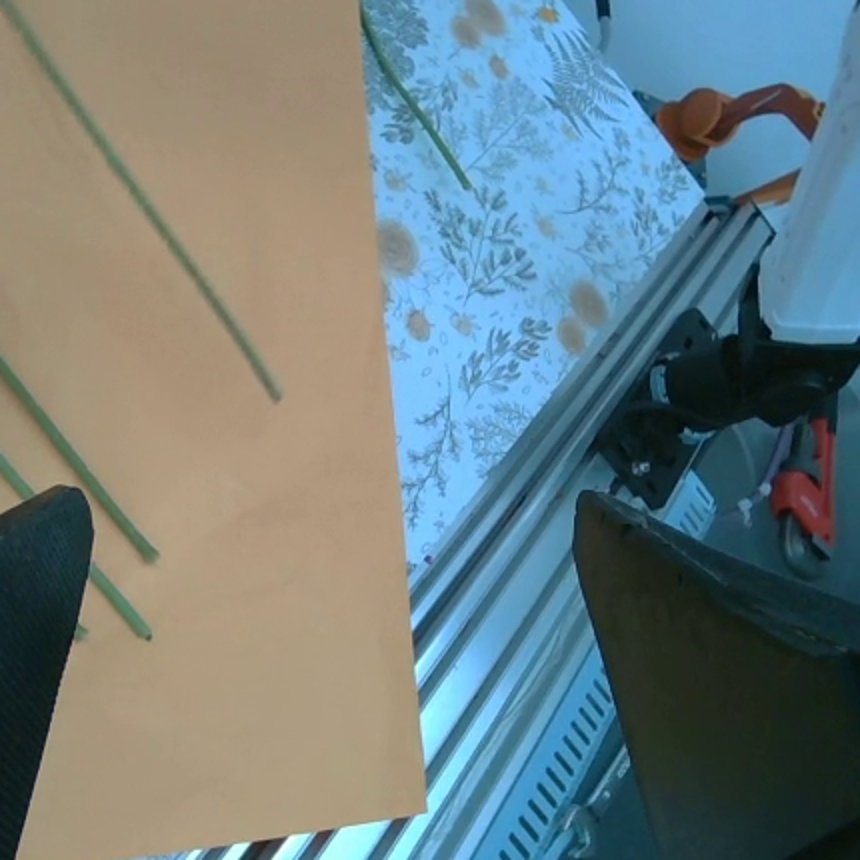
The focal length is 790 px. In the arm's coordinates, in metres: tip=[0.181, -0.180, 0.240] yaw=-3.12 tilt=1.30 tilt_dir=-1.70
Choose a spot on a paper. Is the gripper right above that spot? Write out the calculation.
Paper: at (265, 719)
Going straight down, the gripper lands at: (72, 629)
Gap right in the image ≈ 0.094 m
Gap up in the image ≈ -0.035 m
Image right, in the arm's axes = (cos(yaw), sin(yaw)) = (cos(-3.12), sin(-3.12)) = (-1.000, -0.022)
Image up, in the arm's axes = (-sin(yaw), cos(yaw)) = (0.022, -1.000)
Move = gap right · image right + gap up · image up = 0.094 · (-1.000, -0.022) + (-0.035) · (0.022, -1.000) = (-0.095, 0.033) m
Goal = tip + move = (0.181, -0.180) + (-0.095, 0.033) = (0.086, -0.147) m
Length of the move = √((-0.095)² + 0.033²) = 0.101 m
Lined up (within 0.02 m)? 0.101 ≥ 0.02, so no
